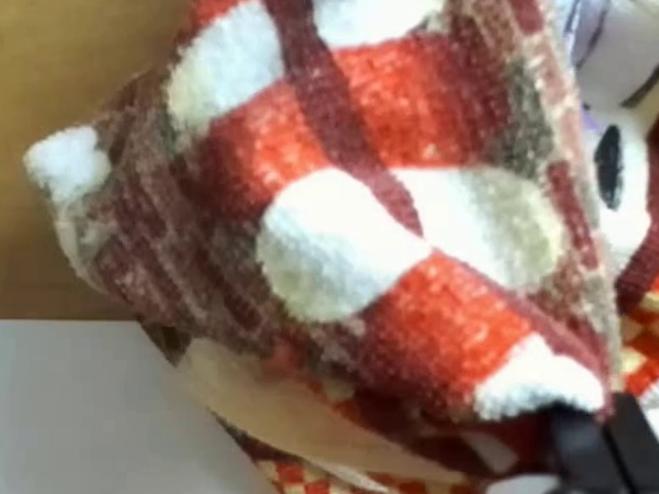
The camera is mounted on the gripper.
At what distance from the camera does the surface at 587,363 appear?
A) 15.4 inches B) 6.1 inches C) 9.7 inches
B) 6.1 inches
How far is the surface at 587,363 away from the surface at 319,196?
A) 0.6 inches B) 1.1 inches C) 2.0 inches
C) 2.0 inches
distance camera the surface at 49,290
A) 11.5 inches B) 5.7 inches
A) 11.5 inches
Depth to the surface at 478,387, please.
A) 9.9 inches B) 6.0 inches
B) 6.0 inches
